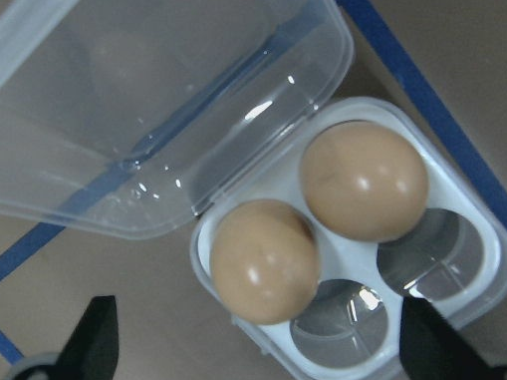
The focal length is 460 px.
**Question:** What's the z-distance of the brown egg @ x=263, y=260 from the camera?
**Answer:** Approx. 6.3 inches

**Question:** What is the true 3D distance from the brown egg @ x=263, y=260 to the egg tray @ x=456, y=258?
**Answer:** Approx. 3.4 inches

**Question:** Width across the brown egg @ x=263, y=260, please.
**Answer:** Approx. 1.6 inches

